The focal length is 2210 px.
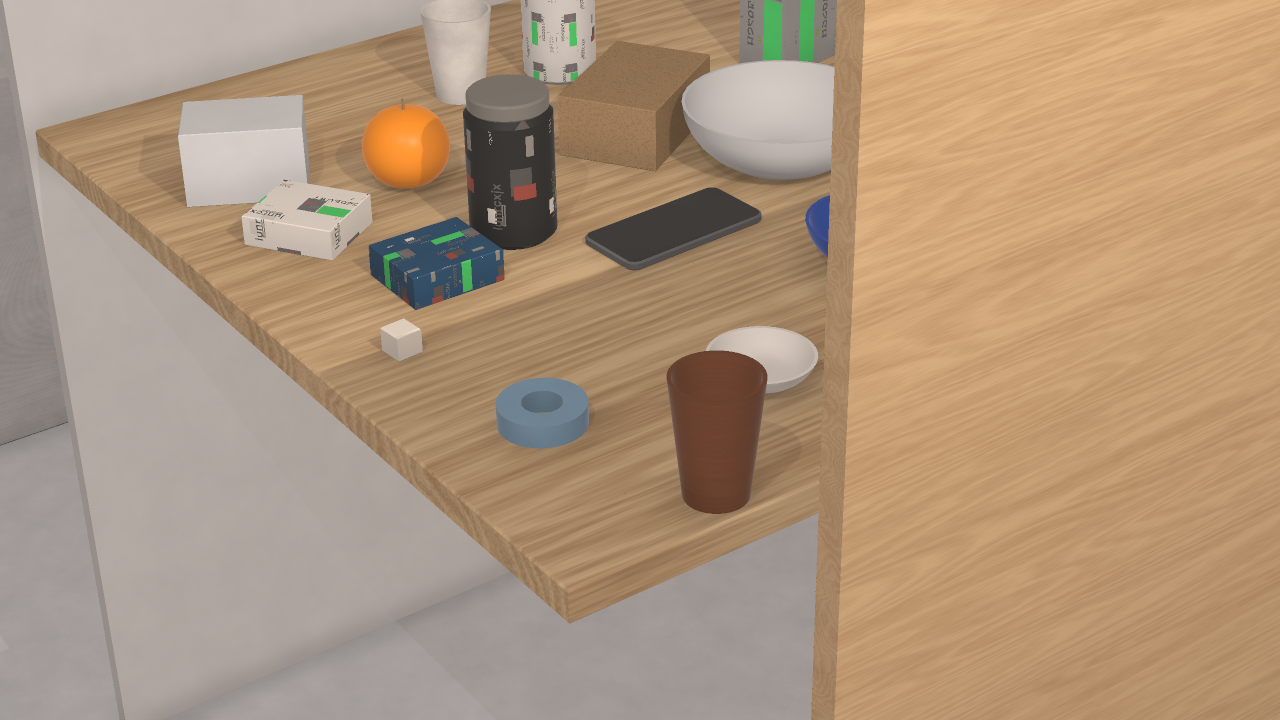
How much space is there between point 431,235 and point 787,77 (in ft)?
1.41

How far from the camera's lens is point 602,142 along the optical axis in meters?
2.06

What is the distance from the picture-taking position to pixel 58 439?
3066 mm

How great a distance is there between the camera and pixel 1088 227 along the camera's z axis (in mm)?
1201

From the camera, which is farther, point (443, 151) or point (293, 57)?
point (293, 57)

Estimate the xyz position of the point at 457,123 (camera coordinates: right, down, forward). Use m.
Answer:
(-0.177, -0.230, 2.148)

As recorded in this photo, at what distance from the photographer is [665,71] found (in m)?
2.10

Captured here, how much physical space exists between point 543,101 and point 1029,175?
78.0 cm

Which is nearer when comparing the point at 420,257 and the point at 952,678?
the point at 952,678

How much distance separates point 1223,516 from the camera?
1.41 m

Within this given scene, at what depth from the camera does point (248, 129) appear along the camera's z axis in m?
1.97

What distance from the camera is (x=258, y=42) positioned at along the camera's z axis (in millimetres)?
2254

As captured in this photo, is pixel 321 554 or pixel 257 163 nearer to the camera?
pixel 257 163

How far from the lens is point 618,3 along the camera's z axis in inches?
94.82

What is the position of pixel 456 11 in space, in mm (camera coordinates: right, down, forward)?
(-182, -345, 2192)

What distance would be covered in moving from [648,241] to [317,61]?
0.54m

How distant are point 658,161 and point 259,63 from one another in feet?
1.55

